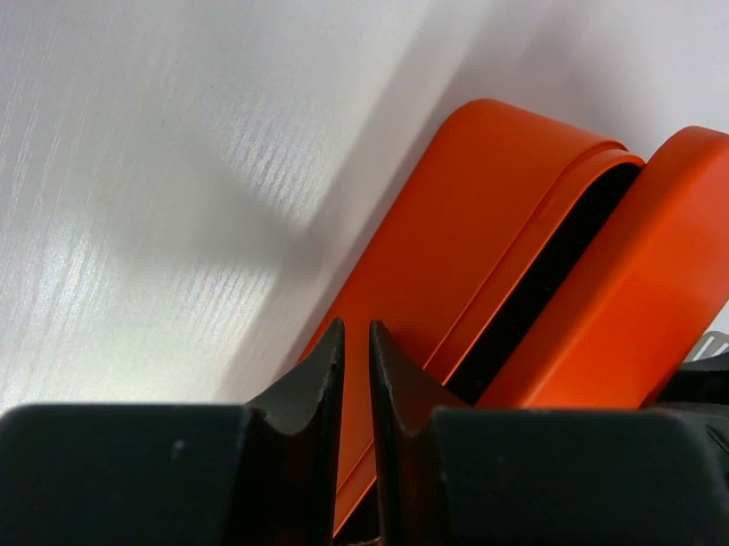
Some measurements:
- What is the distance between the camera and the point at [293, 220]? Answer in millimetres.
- About 147 mm from the camera.
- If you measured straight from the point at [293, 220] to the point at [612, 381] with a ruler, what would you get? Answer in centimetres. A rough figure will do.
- They're about 12 cm apart.
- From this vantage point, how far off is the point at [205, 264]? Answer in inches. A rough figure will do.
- Close to 5 in.
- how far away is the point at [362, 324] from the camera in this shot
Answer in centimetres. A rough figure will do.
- It's about 16 cm away.
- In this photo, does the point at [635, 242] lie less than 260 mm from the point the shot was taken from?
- Yes.
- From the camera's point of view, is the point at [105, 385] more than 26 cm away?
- No.
